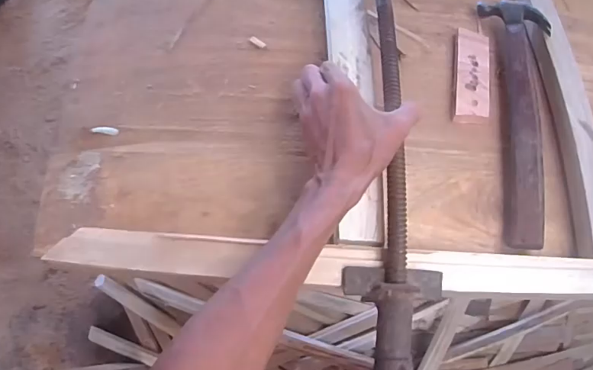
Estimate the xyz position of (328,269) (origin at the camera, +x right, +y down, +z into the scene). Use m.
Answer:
(0.030, 0.076, 0.419)

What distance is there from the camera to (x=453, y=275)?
1.389 feet

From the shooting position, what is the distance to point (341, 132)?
1.384 ft

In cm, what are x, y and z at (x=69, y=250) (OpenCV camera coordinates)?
(-21.8, 6.3, 41.2)

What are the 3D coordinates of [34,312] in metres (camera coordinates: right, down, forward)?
(-0.926, 0.456, 1.445)

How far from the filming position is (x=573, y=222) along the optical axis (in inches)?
19.16

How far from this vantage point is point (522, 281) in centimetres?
42.6

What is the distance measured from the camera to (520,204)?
47.6 cm

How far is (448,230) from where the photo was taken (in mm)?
489

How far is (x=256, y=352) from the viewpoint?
1.080ft

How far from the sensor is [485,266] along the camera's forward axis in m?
0.436

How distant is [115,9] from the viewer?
0.575 m

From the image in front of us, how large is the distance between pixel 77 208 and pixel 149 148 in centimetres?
10.6
